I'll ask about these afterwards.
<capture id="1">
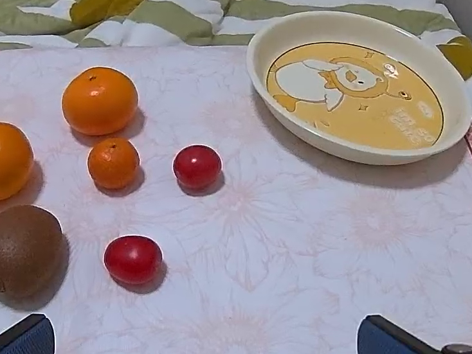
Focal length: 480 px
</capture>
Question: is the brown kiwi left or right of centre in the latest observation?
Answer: left

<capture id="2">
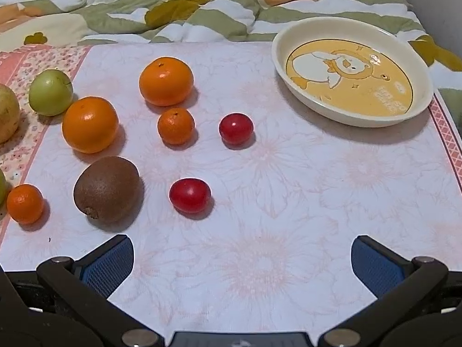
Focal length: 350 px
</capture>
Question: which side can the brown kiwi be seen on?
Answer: left

